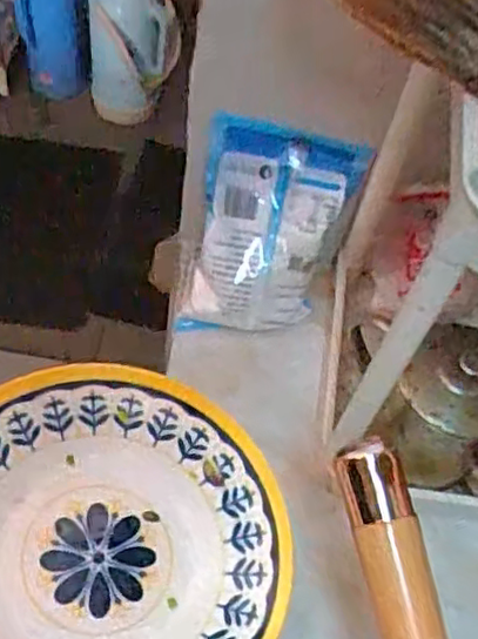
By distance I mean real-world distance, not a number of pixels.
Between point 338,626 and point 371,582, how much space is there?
159 millimetres

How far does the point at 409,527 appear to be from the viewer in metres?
0.359

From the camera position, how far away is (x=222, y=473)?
40.3 centimetres

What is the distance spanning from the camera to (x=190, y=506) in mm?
403

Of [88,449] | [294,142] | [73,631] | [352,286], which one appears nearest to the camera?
[73,631]

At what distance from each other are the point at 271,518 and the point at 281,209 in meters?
0.276

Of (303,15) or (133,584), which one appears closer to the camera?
(133,584)

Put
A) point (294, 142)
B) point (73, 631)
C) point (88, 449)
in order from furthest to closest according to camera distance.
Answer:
point (294, 142)
point (88, 449)
point (73, 631)

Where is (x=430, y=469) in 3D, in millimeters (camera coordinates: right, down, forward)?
(131, 104, 524)

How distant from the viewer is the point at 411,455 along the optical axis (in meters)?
0.519

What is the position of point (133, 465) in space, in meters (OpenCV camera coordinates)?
(-0.058, 0.081, 0.409)

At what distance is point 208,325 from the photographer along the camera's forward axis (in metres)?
0.623

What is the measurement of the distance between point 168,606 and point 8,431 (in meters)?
0.127

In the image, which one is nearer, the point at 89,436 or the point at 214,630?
the point at 214,630

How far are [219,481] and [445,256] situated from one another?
0.161 metres

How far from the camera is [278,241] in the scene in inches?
23.71

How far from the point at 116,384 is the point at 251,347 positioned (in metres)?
0.223

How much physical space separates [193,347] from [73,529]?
0.837 ft

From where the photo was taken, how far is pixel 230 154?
57.7 cm

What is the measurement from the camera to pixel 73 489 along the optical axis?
400 mm

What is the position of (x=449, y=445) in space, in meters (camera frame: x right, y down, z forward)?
(0.140, 0.085, 0.513)

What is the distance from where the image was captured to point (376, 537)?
0.360 metres

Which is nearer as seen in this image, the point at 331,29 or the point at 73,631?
the point at 73,631
